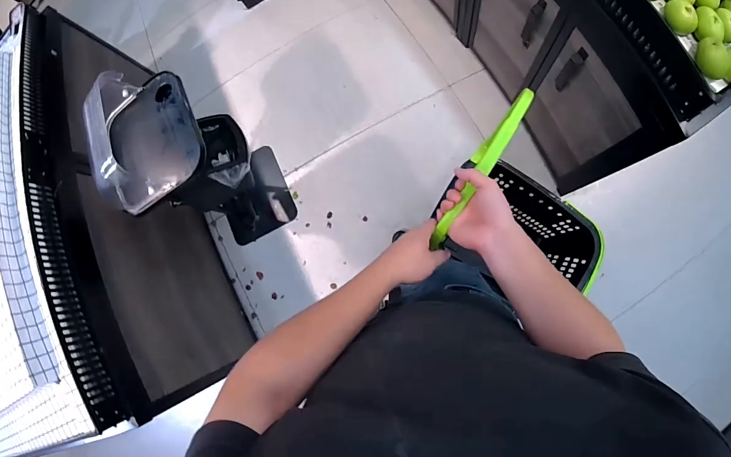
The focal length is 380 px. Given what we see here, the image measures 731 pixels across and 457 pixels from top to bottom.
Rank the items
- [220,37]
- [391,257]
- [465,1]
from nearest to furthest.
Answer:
[391,257]
[465,1]
[220,37]

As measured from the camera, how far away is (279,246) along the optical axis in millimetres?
1578

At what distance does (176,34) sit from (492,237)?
2.086 meters

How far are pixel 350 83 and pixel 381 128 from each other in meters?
0.253

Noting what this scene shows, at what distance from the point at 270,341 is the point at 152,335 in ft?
2.455

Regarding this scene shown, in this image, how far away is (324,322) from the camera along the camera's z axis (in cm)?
44.1

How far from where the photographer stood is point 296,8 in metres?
1.656

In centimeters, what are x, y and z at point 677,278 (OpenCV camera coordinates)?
(201.3, 28.0, 180.5)

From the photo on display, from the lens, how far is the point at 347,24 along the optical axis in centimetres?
163.0

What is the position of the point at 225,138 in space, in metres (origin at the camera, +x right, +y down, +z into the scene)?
(-0.433, -0.284, 1.106)

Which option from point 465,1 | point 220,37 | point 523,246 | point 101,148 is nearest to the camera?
point 523,246

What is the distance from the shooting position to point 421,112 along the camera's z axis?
60.84 inches

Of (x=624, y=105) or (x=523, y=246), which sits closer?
(x=523, y=246)

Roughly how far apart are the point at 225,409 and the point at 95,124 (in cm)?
73.4

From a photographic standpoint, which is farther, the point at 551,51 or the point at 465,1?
the point at 465,1

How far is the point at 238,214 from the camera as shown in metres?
1.590

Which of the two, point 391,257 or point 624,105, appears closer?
point 391,257

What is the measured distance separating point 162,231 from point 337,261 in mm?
698

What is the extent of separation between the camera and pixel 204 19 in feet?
5.646

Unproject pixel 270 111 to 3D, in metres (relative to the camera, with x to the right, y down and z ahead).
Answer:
(-0.433, -0.547, 1.665)

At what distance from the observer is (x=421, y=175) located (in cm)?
150.4

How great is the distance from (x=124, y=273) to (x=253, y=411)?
2.893 ft

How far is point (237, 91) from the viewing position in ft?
5.641
